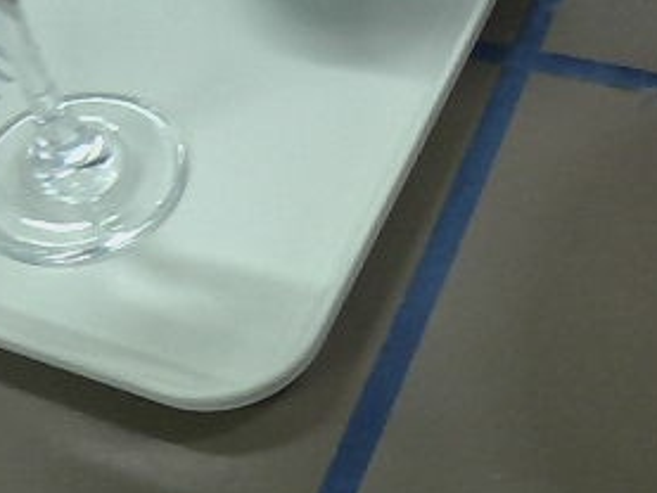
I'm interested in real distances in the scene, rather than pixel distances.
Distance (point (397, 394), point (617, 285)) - 2.8 in
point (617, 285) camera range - 12.4 in
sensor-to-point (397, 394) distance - 11.9 in
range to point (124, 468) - 11.8 in
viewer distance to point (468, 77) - 14.7 in
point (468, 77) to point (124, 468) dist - 6.8 in
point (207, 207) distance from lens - 13.8 in
